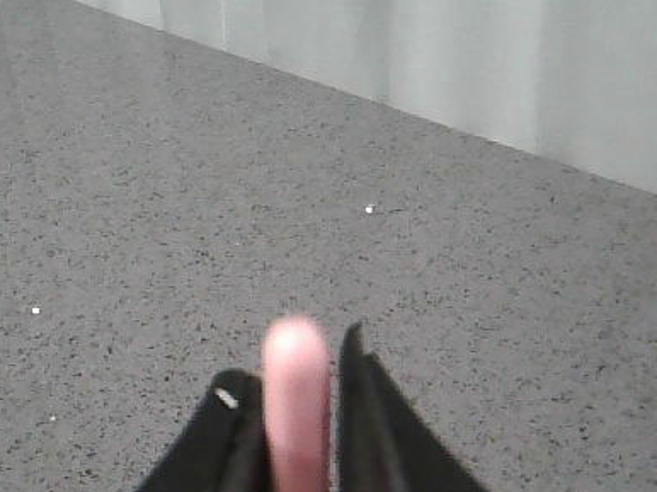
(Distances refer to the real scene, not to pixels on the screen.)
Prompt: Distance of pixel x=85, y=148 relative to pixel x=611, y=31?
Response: 390 mm

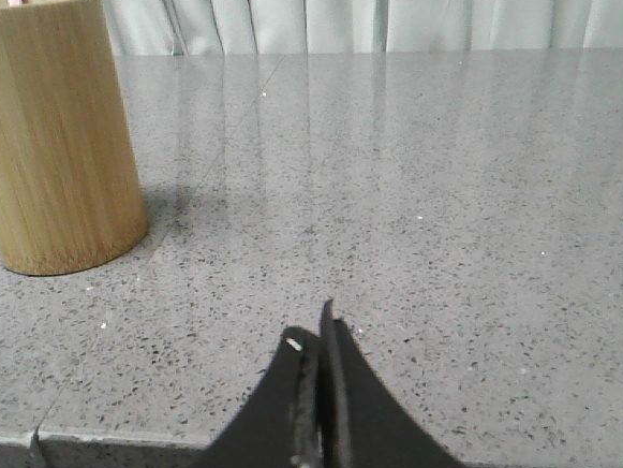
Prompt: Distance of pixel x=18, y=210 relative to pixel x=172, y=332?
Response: 99 mm

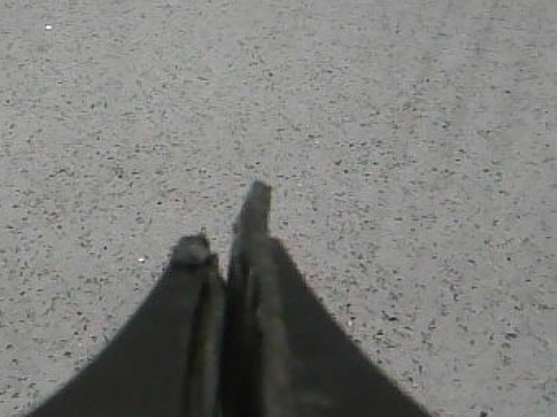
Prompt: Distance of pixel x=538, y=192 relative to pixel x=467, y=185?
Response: 34 mm

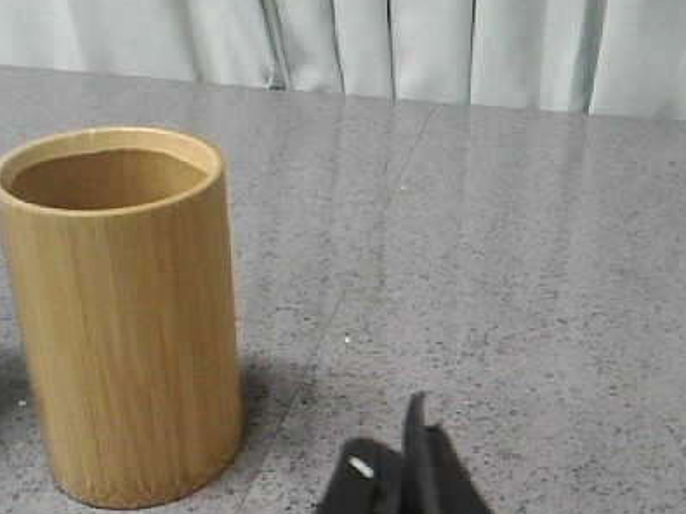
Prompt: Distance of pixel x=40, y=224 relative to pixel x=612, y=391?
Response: 268 mm

